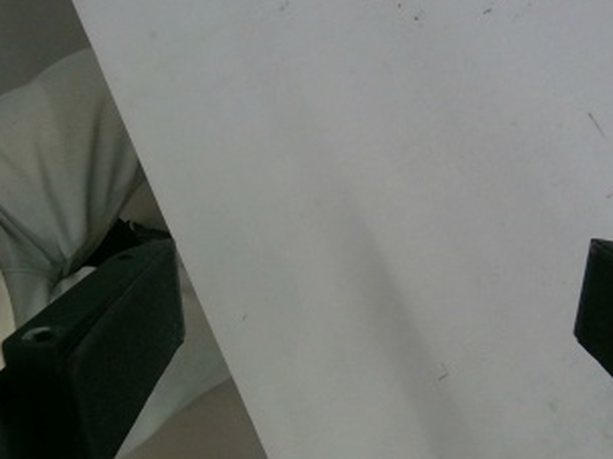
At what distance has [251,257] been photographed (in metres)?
0.243

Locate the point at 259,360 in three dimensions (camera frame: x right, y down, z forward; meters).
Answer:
(-0.024, 0.069, 0.231)

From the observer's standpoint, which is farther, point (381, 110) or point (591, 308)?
point (381, 110)

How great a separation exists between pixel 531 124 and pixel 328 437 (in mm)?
195

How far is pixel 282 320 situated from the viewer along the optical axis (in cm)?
23.3

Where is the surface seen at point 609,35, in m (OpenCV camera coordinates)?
(0.166, -0.106, 0.228)

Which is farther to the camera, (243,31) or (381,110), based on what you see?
(243,31)

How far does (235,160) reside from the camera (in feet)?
0.840

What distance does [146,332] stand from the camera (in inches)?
3.22

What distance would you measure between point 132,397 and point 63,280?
429 mm

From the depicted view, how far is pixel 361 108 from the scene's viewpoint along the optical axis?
24.8cm

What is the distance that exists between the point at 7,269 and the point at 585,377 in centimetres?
45.5

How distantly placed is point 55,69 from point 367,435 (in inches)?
18.25

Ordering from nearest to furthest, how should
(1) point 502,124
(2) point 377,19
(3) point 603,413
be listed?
(3) point 603,413
(1) point 502,124
(2) point 377,19

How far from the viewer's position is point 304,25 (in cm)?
26.5

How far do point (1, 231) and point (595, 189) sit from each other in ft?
1.580

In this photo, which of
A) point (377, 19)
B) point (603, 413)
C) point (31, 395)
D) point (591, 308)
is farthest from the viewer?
point (377, 19)

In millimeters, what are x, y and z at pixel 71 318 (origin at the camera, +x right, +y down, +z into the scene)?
(-35, 13, 67)

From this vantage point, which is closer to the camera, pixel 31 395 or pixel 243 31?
pixel 31 395

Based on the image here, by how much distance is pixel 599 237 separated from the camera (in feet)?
0.692

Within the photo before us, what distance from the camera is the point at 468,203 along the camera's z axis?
226 millimetres

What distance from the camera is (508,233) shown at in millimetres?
220

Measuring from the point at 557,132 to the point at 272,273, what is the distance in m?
0.170
